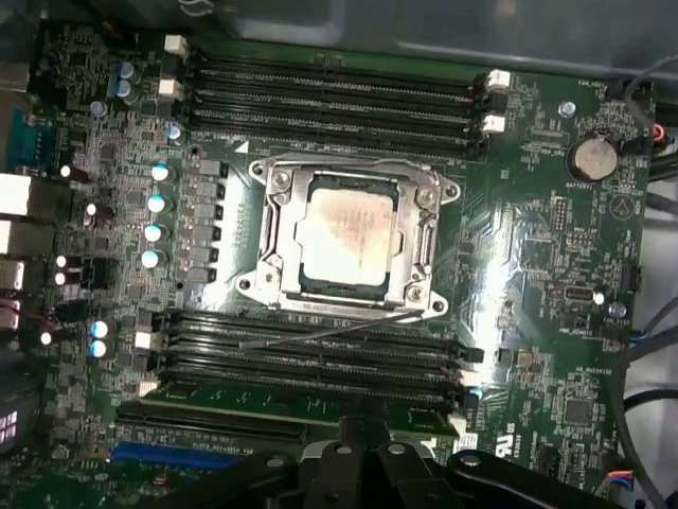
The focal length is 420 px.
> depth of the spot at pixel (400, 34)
roughly 19.1 cm
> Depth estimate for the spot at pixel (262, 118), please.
roughly 20.6 cm
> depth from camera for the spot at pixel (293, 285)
roughly 20.0 cm
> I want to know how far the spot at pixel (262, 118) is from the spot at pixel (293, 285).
roughly 8.4 cm
